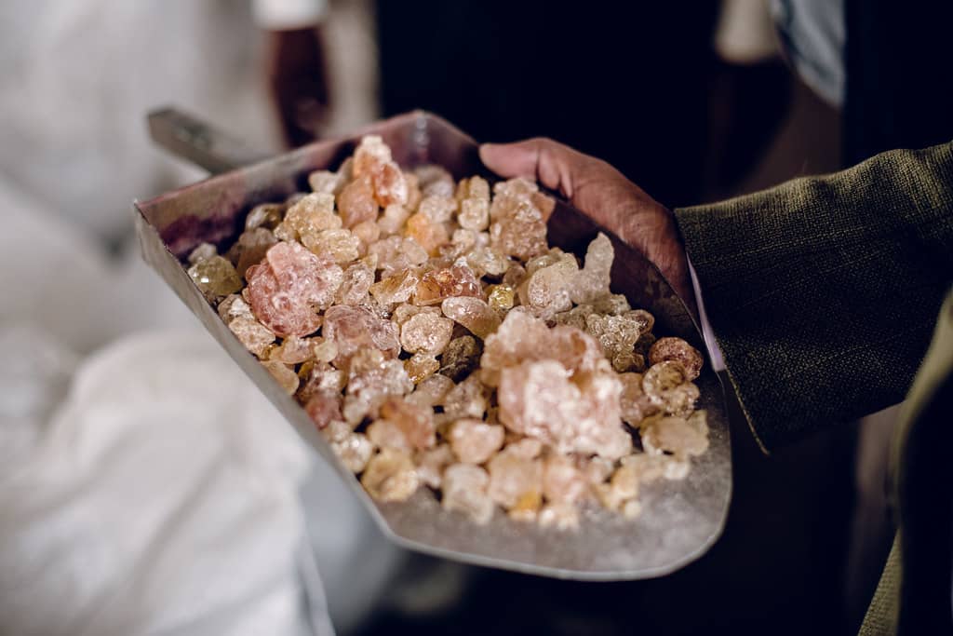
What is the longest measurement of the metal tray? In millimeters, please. 325 millimeters, roughly.
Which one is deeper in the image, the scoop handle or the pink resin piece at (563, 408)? That's the scoop handle.
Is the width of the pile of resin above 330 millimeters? No
